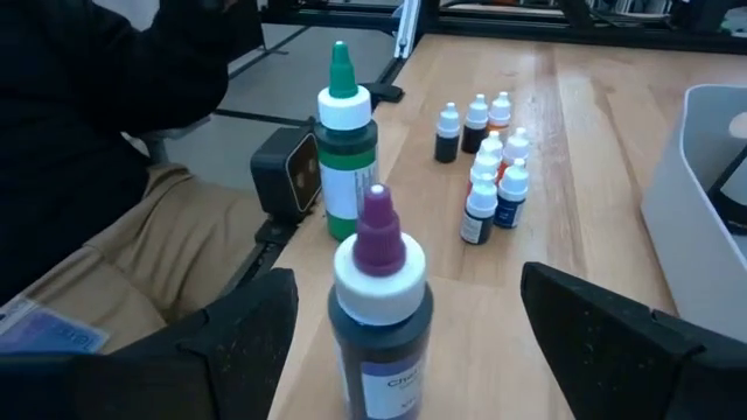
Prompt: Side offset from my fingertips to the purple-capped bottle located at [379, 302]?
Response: Left by 0.9 centimeters

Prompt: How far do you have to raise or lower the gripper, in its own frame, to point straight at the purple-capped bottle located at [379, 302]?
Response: Down by 0.5 centimeters

